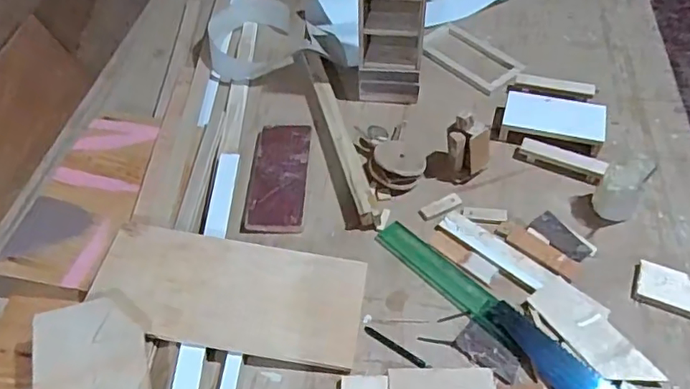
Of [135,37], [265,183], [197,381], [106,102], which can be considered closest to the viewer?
[197,381]

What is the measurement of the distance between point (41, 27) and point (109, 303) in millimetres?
1196

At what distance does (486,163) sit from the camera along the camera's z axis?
0.906 metres

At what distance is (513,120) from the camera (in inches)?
37.14

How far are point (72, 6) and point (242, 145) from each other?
108.5 centimetres

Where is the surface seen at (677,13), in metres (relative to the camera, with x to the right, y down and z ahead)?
(1.381, -0.752, 2.279)

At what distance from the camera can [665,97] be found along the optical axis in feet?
3.335

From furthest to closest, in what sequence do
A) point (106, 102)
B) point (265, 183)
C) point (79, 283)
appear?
point (106, 102) → point (265, 183) → point (79, 283)

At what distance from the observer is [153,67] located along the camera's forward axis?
1.119 m

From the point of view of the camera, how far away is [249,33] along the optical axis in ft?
3.915

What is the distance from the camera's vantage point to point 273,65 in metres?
1.127

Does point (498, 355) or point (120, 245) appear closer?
point (498, 355)

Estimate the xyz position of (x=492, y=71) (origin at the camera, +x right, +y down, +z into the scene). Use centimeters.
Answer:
(29.5, -24.6, 109.7)

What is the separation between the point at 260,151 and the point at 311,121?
11.4 cm

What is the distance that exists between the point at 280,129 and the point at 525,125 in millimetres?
426

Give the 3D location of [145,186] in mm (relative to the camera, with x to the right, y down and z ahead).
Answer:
(-322, -13, 888)

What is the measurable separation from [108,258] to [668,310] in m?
0.786

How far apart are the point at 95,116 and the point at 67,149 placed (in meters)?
0.092

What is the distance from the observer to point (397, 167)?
33.86 inches

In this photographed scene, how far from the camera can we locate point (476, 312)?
0.754 meters

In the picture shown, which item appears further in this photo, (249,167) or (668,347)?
(249,167)

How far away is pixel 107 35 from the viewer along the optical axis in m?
1.807
